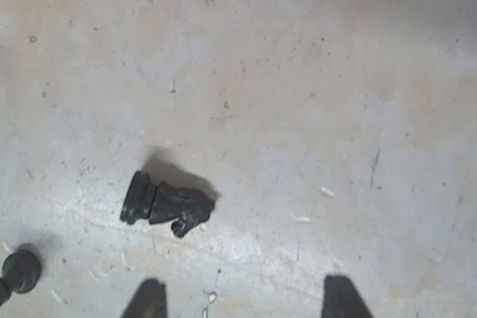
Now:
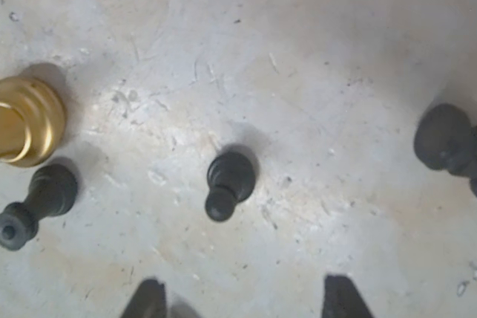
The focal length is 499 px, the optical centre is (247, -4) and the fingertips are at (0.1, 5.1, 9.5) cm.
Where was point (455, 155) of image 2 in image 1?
[138, 210]
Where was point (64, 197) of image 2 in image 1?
out of view
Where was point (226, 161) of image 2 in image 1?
[14, 259]
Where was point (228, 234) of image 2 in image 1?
out of view
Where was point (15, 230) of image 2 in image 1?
out of view
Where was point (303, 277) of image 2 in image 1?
out of view
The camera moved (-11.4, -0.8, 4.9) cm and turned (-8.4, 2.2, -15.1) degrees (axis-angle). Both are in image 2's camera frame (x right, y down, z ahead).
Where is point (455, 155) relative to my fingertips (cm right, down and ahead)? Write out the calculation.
Same point in image 1: (138, 210)
Lens distortion: small
Without the rotation = (138, 210) rotated by (8.4, -2.2, 15.1) degrees = (82, 94)
Disparity in x = 82 − 455 = -373 px
Pixels from centre = 82 − 247 = -165 px
Depth = (focal length × move right − pixels from centre × move ahead) ÷ disparity = (499 × (-11.4) − (-165) × 4.9) ÷ (-373) = (-5688.6 − (-808.5)) ÷ (-373) = -4880.1 ÷ (-373) = 13.1 cm
Right of the camera ≈ 5.5 cm
Down from the camera ≈ 3.9 cm
Offset = (right, down, depth) − fingertips = (5.5, 3.9, 13.1) − (0.1, 5.1, 9.5) = (5.4, -1.2, 3.6) cm
Between the fingers? no
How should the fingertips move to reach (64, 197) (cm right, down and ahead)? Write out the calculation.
Same point in image 1: out of view, so can't triangulate
Depth ≈ 17.0 cm
Right of the camera ≈ -6.2 cm
Down from the camera ≈ 6.4 cm
Offset = (right, down, depth) − fingertips = (-6.2, 6.4, 17.0) − (0.1, 5.1, 9.5) = (-6.3, 1.3, 7.5) cm
Between the fingers? no
